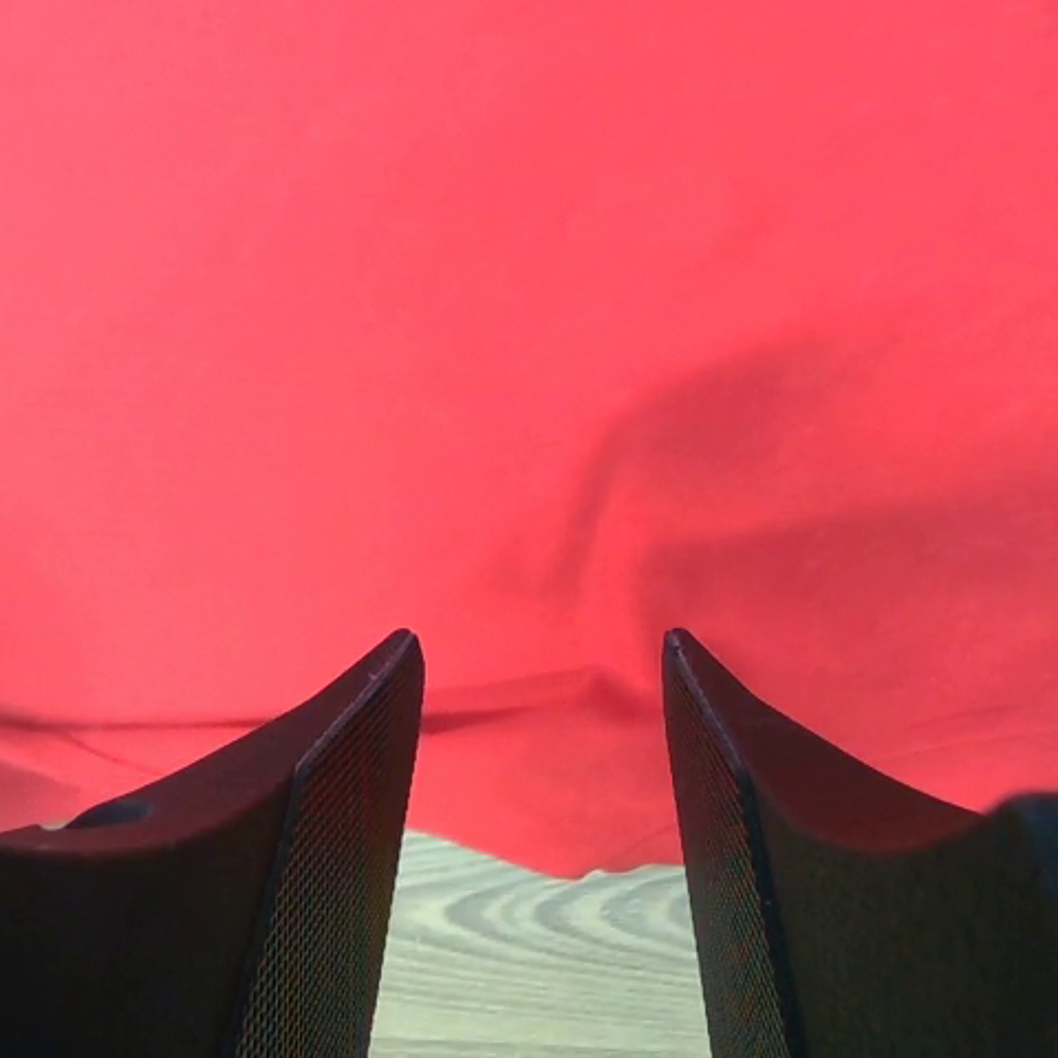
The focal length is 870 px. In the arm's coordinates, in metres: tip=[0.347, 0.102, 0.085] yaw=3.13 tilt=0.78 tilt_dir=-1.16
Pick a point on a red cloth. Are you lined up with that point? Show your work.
Red cloth: at (823, 336)
Going straight down, the gripper lands at: (655, 566)
Offset right in the image ≈ 0.038 m
Offset up in the image ≈ 0.054 m
Image right, in the arm's axes = (cos(yaw), sin(yaw)) = (cos(3.13), sin(3.13)) = (-1.000, 0.012)
Image up, in the arm's axes = (-sin(yaw), cos(yaw)) = (-0.012, -1.000)
Move = offset right × image right + offset up × image up = 0.038 × (-1.000, 0.012) + 0.054 × (-0.012, -1.000) = (-0.039, -0.054) m
Goal = tip + move = (0.347, 0.102) + (-0.039, -0.054) = (0.308, 0.048) m
Length of the move = √((-0.039)² + (-0.054)²) = 0.067 m
Lined up (within 0.02 m)? 0.067 ≥ 0.02, so no
